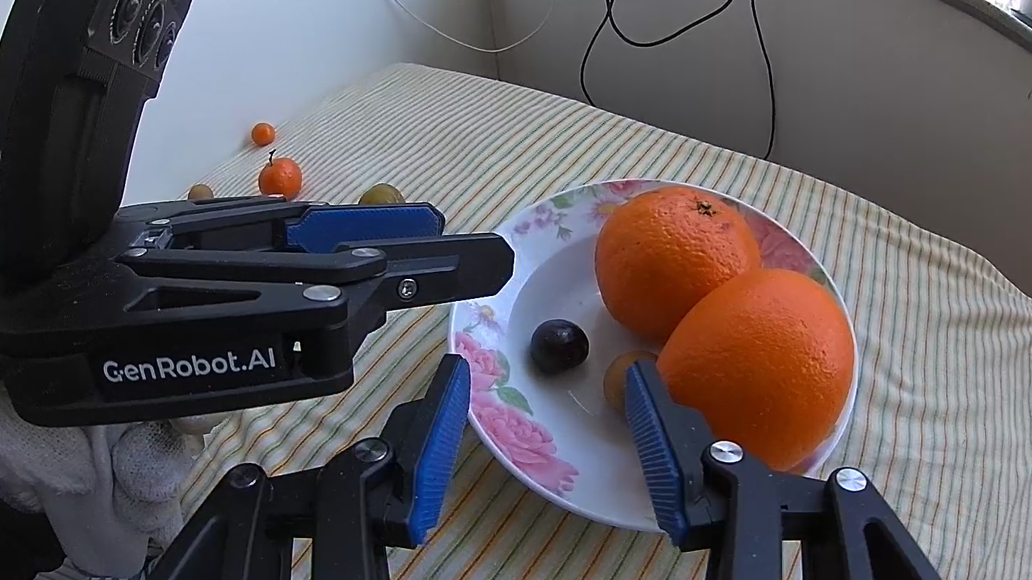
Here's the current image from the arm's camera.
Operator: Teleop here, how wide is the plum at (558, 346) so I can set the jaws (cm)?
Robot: Somewhere near 2.5cm.
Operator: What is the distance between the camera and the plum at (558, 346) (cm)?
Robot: Depth: 17.9cm.
